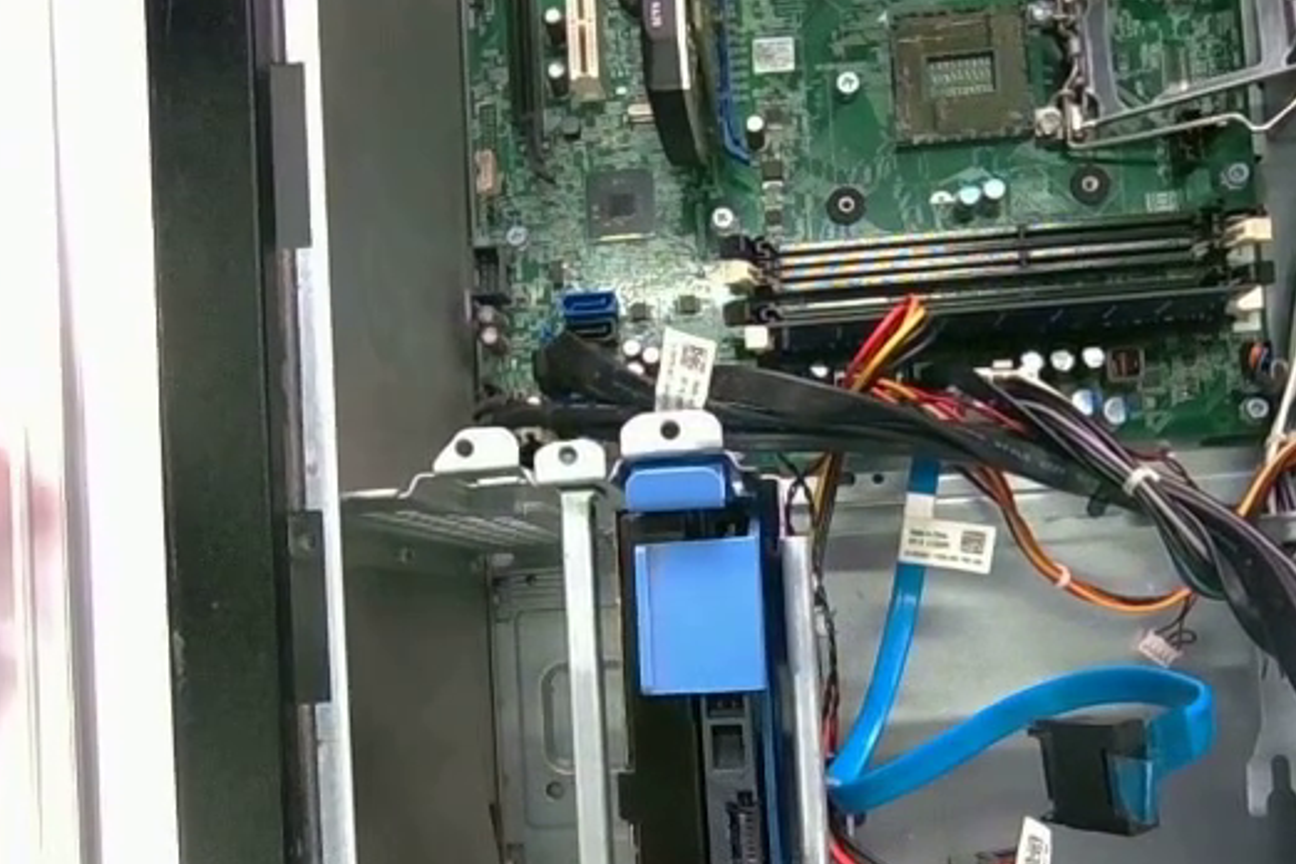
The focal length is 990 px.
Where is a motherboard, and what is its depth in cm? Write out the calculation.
Location: (733, 157)
Edges: (475, 206), (1257, 206)
Size in pixels = 1257 - 475 = 782 px
True size ~ 24.2 cm
Depth = focal length * true size / size in pixels = 990 * 24.2 / 782 = 30.6 cm
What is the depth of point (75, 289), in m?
0.349
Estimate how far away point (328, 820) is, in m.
0.161
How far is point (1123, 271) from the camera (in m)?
0.293
